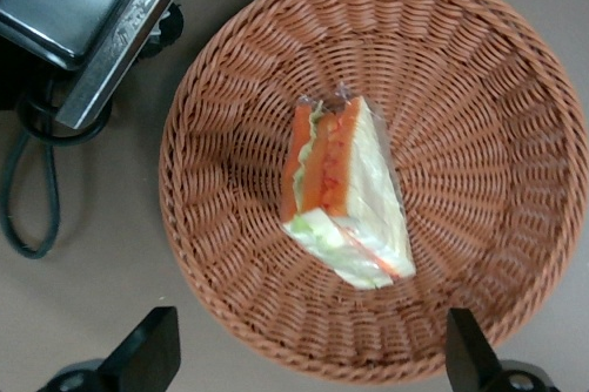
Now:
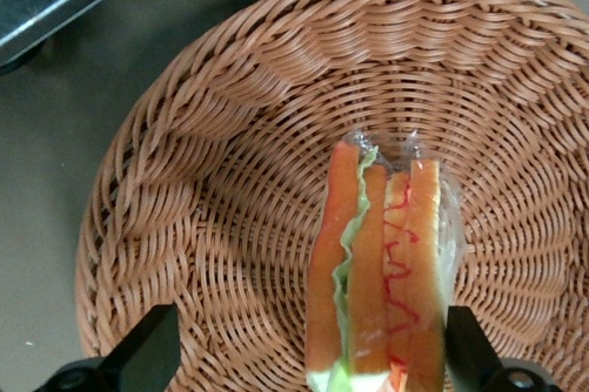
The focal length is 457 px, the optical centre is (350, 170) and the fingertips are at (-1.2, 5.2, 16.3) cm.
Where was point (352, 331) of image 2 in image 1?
[302, 199]
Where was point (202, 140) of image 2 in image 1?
[214, 134]
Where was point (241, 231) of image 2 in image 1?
[260, 186]
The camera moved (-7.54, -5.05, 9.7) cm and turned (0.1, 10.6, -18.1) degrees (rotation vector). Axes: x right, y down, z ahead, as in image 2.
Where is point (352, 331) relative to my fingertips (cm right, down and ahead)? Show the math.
Same point in image 1: (302, 199)
Lens distortion: small
Without the rotation = (302, 199) rotated by (-0.1, -10.6, 18.1) degrees = (208, 170)
Shift in y = 170 - 331 = -161 px
Pixels from centre = 170 - 170 = 0 px
Depth = (focal length × move down - pixels from centre × move ahead) / shift = (457 × (-5.05) - 0 × 9.7) / (-161) = (-2307.85 - 0) / (-161) = -2307.85 / (-161) = 14.3 cm
Right of the camera = (x - centre x) × depth / focal length = (352 - 350) × 14.3 / 457 = 0.1 cm
Down from the camera = (y - centre y) × depth / focal length = (331 - 170) × 14.3 / 457 = 5.0 cm
From the fingertips = (right, down, depth) - fingertips = (0.1, 5.0, 14.3) - (-1.2, 5.2, 16.3) = (1.3, -0.2, -2.0) cm
Would the fingertips close on that exact spot? yes
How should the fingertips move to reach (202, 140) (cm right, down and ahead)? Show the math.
Same point in image 1: (214, 134)
Lens distortion: small
Without the rotation = (214, 134) rotated by (-0.1, -10.6, 18.1) degrees = (137, 75)
Shift in x = 137 - 202 = -65 px
Pixels from centre = 137 - 350 = -213 px
Depth = (focal length × move right - pixels from centre × move ahead) / shift = (457 × (-7.54) - (-213) × 9.7) / (-65) = (-3445.78 - (-2066.1)) / (-65) = -1379.68 / (-65) = 21.2 cm
Right of the camera = (x - centre x) × depth / focal length = (202 - 350) × 21.2 / 457 = -6.9 cm
Down from the camera = (y - centre y) × depth / focal length = (140 - 170) × 21.2 / 457 = -1.4 cm
From the fingertips = (right, down, depth) - fingertips = (-6.9, -1.4, 21.2) - (-1.2, 5.2, 16.3) = (-5.7, -6.6, 4.9) cm
Would the fingertips close on that exact spot? no
